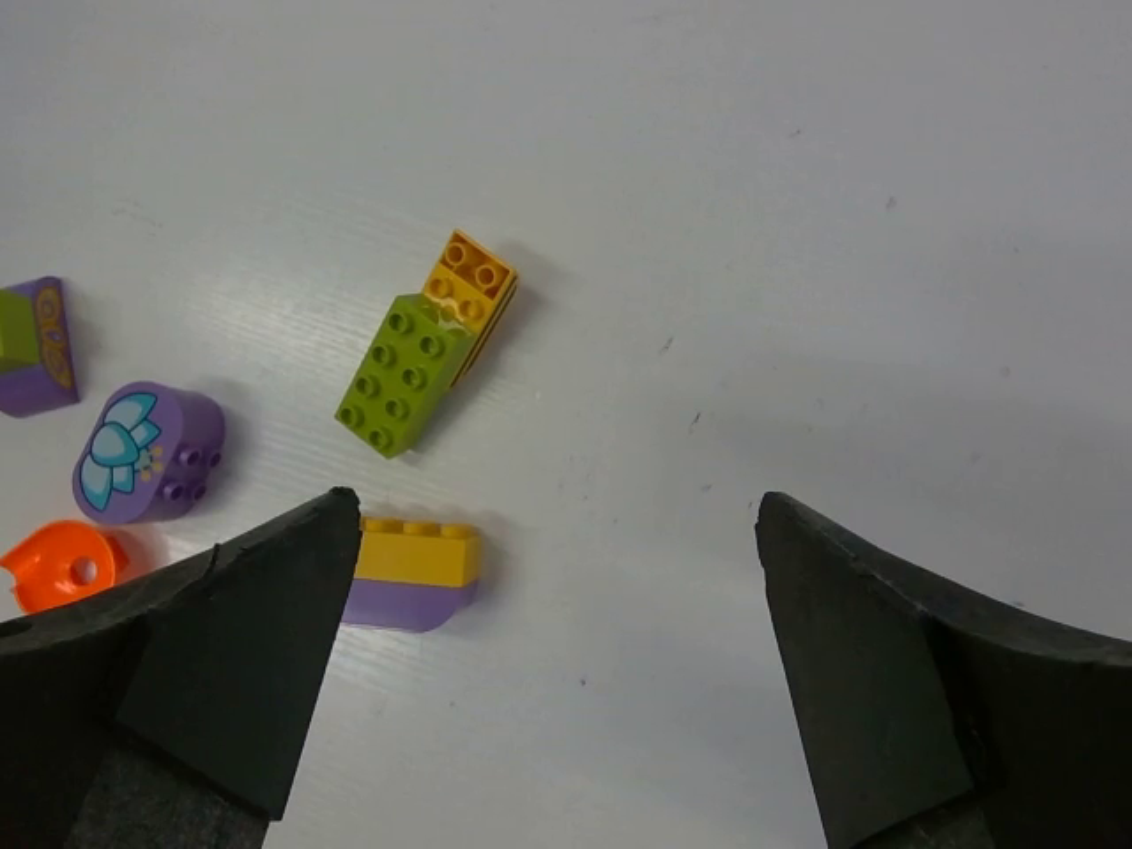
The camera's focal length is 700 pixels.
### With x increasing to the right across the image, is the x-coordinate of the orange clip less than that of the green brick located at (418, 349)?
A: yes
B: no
A

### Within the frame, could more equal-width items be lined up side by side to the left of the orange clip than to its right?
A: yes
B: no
B

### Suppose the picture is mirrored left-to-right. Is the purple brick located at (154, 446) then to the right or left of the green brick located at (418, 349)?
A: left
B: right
B

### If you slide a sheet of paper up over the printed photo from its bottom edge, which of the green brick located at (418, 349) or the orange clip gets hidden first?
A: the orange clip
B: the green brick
A

